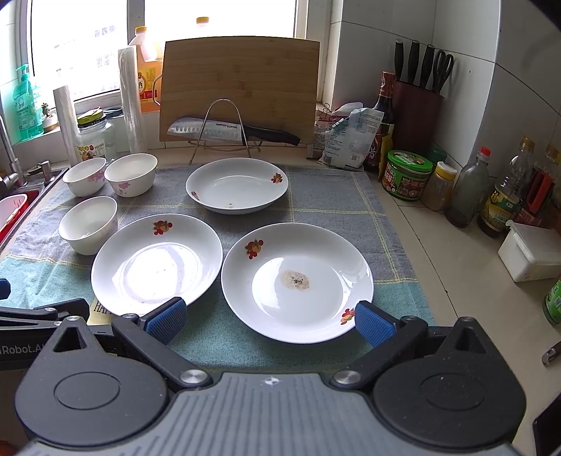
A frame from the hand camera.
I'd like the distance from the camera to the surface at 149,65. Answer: 49.4 cm
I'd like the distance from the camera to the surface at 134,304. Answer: 28.3 cm
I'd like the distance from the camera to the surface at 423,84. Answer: 48.1 cm
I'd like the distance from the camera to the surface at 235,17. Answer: 54.0 cm
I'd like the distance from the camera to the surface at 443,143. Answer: 49.2 cm
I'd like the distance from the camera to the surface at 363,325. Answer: 12.0 cm
